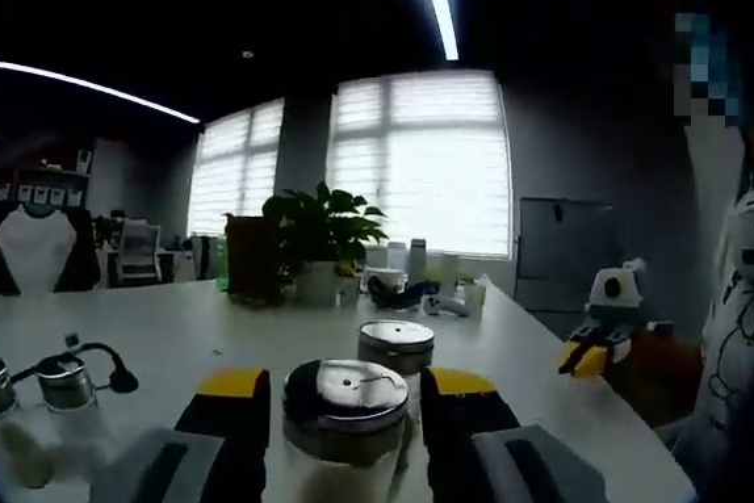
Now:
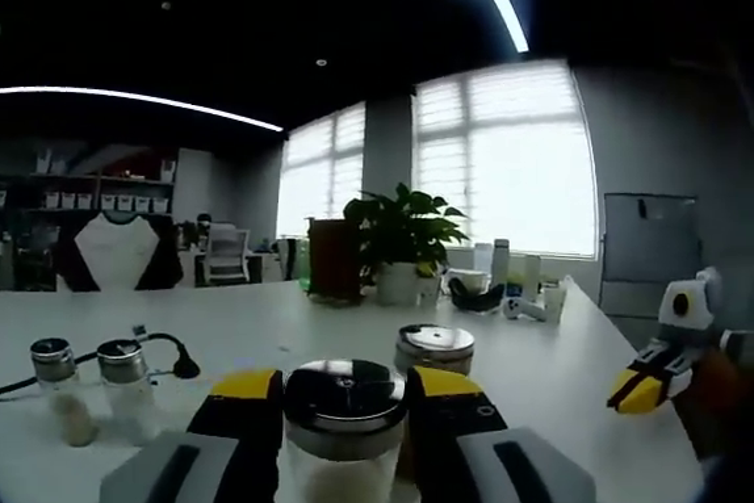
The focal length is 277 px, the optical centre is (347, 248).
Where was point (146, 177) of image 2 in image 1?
[62, 167]
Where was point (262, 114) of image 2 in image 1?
[181, 105]
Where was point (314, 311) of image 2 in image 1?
[234, 312]
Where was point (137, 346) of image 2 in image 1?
[79, 362]
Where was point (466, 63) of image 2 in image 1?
[394, 67]
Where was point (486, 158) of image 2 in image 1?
[405, 159]
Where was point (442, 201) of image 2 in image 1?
[362, 200]
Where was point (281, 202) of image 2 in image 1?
[193, 198]
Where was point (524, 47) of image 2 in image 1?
[454, 56]
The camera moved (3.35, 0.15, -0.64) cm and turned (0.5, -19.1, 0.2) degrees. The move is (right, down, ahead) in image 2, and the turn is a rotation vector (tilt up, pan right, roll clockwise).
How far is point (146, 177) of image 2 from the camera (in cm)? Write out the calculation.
In image 1: (62, 167)
Lens distortion: too large to triangulate
Depth ≈ 370.0 cm
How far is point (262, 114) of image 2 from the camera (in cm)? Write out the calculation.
In image 1: (181, 105)
Lens distortion: too large to triangulate
Depth ≈ 379.0 cm
